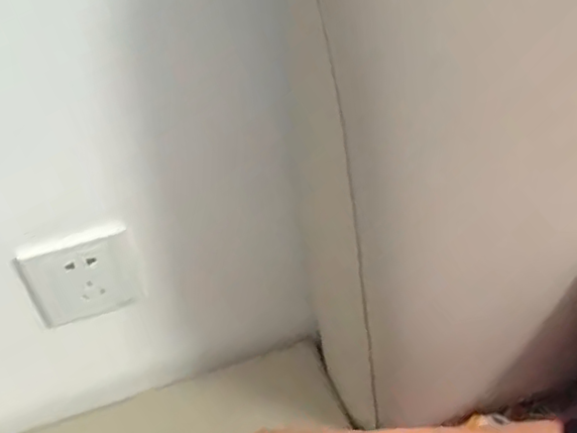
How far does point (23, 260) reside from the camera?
523 millimetres

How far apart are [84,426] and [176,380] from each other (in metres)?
0.10

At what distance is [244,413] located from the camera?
2.262 feet

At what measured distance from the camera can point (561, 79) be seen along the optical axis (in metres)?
0.42

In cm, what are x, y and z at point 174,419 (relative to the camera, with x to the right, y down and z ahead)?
(-12.2, 21.9, 69.6)

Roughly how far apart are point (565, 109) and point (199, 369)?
0.46 meters

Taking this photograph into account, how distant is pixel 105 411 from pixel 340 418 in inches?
9.96

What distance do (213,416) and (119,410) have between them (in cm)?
10.1

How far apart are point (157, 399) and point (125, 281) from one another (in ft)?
0.64

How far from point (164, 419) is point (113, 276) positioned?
0.708 ft

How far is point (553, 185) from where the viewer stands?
48.1 cm

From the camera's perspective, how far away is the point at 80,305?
0.57m

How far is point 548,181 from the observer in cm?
48.3

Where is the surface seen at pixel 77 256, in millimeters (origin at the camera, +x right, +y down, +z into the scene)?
(-173, 33, 538)

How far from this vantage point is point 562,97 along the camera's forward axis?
427 millimetres

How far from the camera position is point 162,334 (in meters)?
0.69

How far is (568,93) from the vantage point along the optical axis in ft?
1.38

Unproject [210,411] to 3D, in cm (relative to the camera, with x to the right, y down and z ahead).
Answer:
(-8.3, 21.1, 69.4)
